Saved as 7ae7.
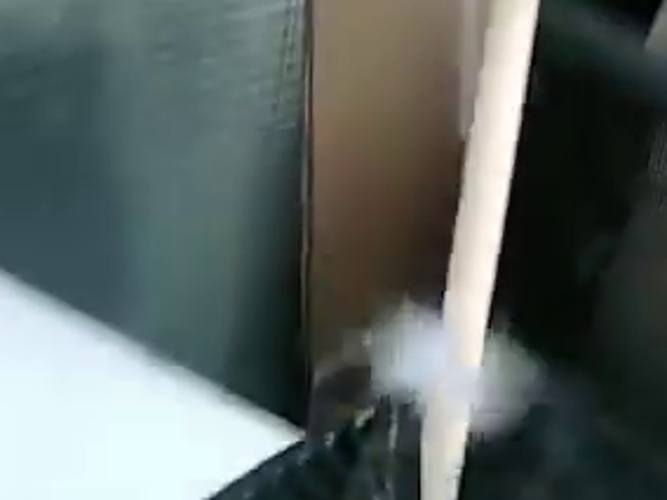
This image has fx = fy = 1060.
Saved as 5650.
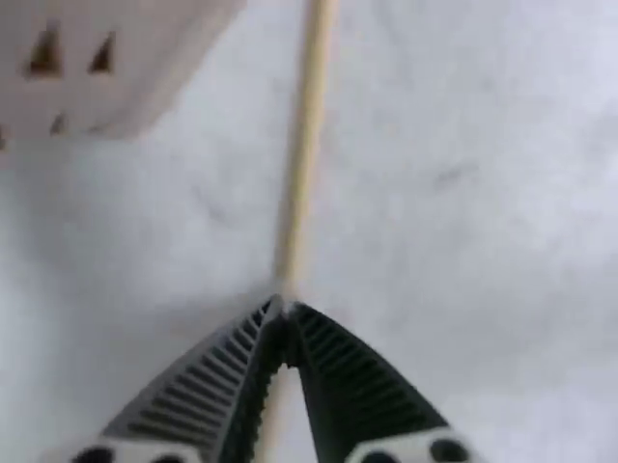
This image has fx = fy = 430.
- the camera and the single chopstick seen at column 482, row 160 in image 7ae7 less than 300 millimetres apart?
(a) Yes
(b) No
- a
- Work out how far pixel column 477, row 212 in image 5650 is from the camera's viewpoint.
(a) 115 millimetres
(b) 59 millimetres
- a
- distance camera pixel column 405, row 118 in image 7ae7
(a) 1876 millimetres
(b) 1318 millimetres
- b
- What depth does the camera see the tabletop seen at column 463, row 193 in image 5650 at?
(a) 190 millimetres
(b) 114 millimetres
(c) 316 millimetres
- b
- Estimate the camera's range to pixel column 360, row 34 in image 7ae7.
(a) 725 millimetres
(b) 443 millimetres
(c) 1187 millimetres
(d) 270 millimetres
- c
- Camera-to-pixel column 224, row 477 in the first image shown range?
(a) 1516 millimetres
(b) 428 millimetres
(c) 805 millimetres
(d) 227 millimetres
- b
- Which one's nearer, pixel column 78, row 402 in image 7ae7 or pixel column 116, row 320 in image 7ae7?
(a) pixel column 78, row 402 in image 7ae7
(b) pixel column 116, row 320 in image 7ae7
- a
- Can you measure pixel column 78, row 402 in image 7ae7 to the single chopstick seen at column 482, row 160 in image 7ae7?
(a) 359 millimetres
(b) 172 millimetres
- a
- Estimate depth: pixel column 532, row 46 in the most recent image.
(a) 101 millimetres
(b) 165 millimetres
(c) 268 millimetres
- a
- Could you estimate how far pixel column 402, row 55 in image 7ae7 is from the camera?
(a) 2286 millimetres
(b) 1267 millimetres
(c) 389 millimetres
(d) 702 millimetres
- b
